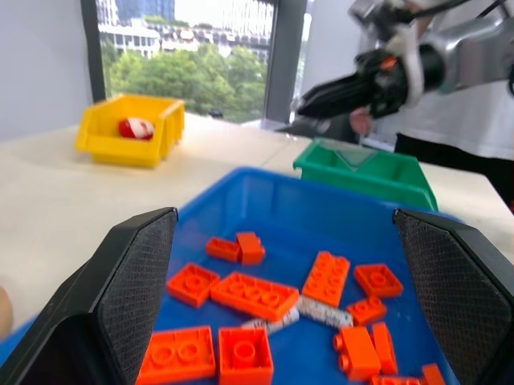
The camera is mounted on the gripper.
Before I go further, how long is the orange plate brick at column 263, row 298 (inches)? approximately 2.4 inches
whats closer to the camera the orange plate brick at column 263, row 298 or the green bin the orange plate brick
